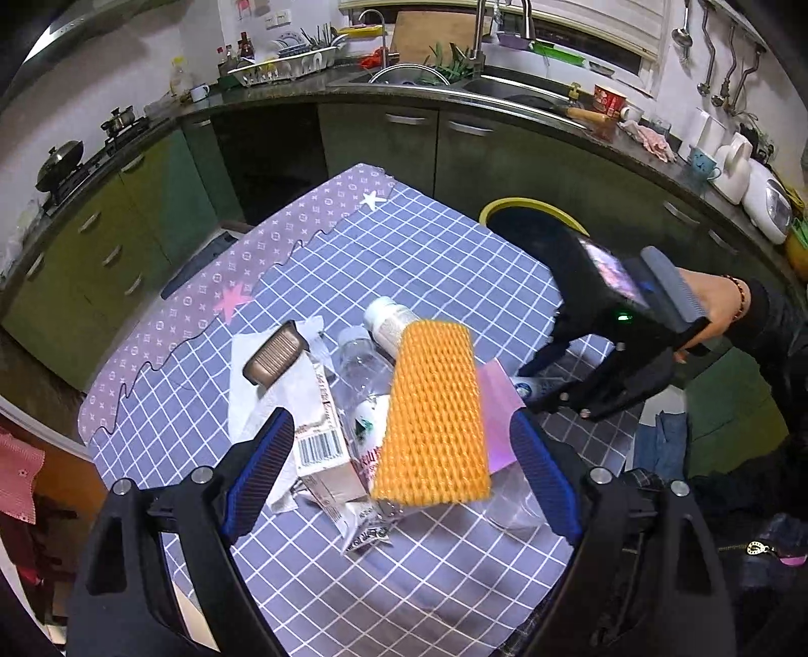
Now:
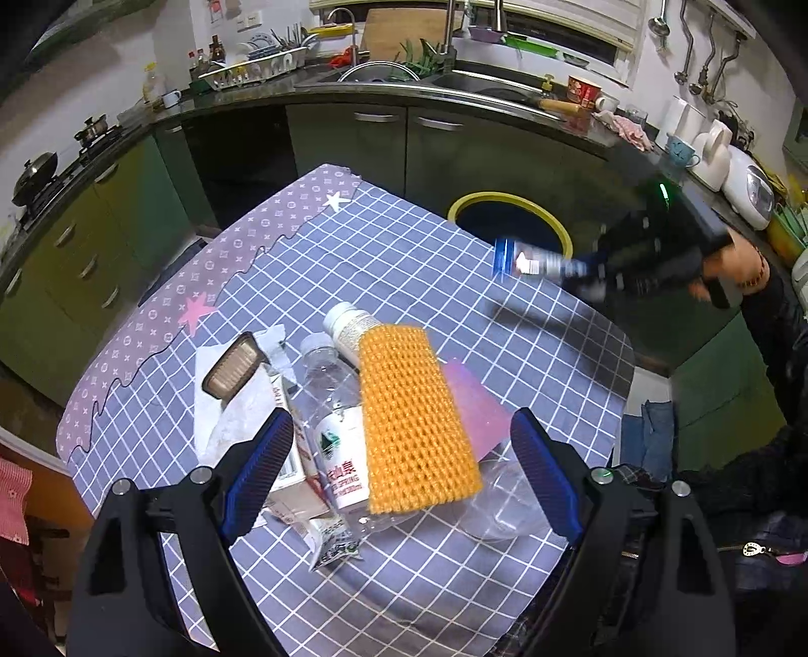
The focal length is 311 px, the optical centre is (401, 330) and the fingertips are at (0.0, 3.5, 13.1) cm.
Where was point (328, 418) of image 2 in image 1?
[362, 405]
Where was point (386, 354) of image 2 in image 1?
[419, 348]
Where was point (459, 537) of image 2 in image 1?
[485, 526]
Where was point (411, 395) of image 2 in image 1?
[436, 389]
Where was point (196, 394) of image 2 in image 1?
[231, 379]
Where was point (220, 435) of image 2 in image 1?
[258, 420]
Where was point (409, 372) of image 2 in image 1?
[439, 367]
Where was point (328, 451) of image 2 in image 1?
[361, 437]
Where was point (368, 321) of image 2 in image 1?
[408, 315]
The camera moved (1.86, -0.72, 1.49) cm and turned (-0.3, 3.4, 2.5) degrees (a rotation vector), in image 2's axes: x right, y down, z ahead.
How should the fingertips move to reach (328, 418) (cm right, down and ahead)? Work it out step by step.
In image 1: (362, 405)
Lens distortion: too large to triangulate
Depth: about 21.8 cm
Right of the camera: about -5.3 cm
Down from the camera: about 6.5 cm
Offset = (right, down, depth) - fingertips = (-5.3, 6.5, 21.8) - (0.0, 3.5, 13.1) = (-5.3, 3.0, 8.7) cm
Between the fingers? no
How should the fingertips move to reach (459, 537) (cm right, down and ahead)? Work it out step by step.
In image 1: (485, 526)
Lens distortion: too large to triangulate
Depth: about 21.8 cm
Right of the camera: about 4.9 cm
Down from the camera: about 17.6 cm
Offset = (right, down, depth) - fingertips = (4.9, 17.6, 21.8) - (0.0, 3.5, 13.1) = (4.9, 14.1, 8.7) cm
Between the fingers? no
